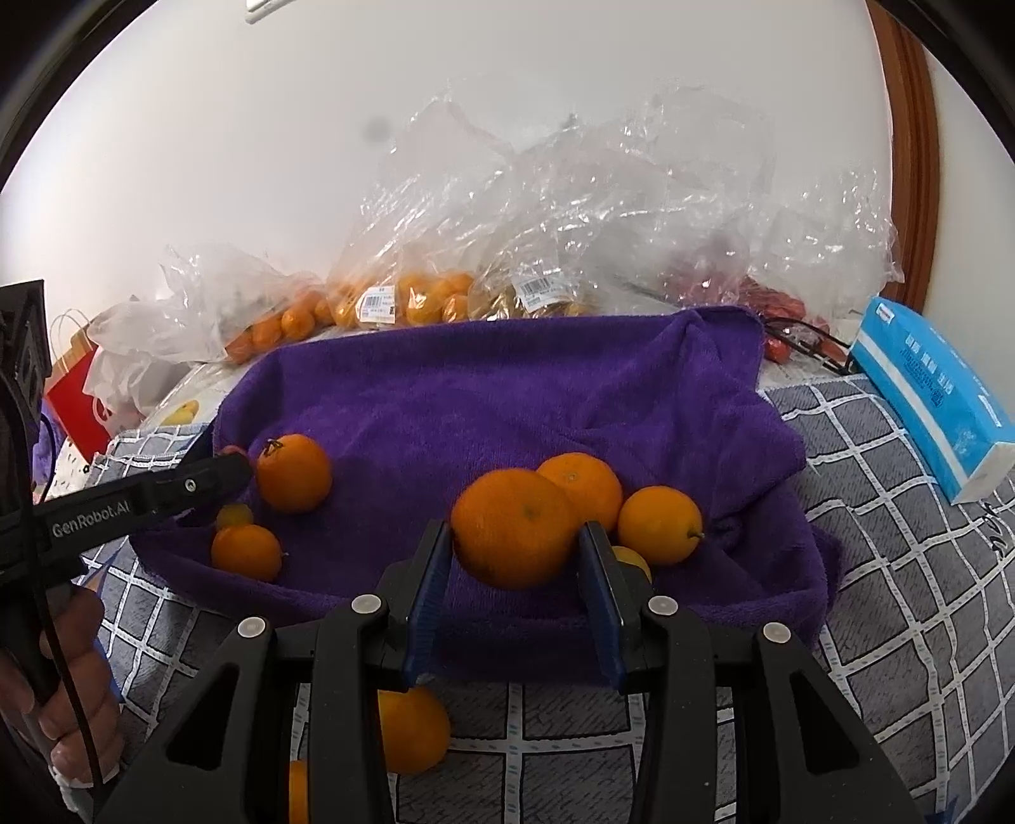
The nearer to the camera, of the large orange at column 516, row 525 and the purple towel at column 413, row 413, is the large orange.
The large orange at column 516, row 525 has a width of 4 centimetres.
